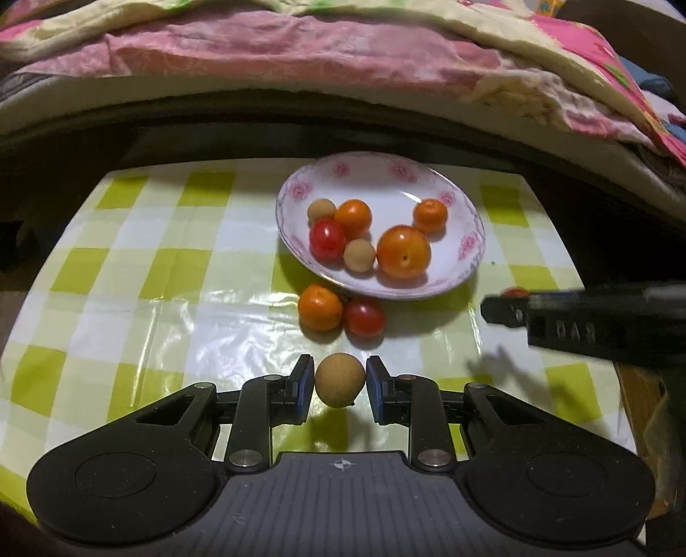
<question>Treating the image as a 2D array with row 0 at the bottom, is the small brown round fruit at pixel (339,378) in a lower-numbered row than the tan fruit at pixel (320,208)?</question>
<answer>yes</answer>
<question>Suppose the image is mirrored top-to-bottom; is the red tomato at pixel (327,236) then positioned higher in it than the small brown round fruit at pixel (339,378)?</question>
<answer>no</answer>
<question>In a depth image where larger numbers mean farther from the camera, which would have the smaller value, the small brown round fruit at pixel (339,378) or the red tomato at pixel (327,236)?</question>
<answer>the small brown round fruit</answer>
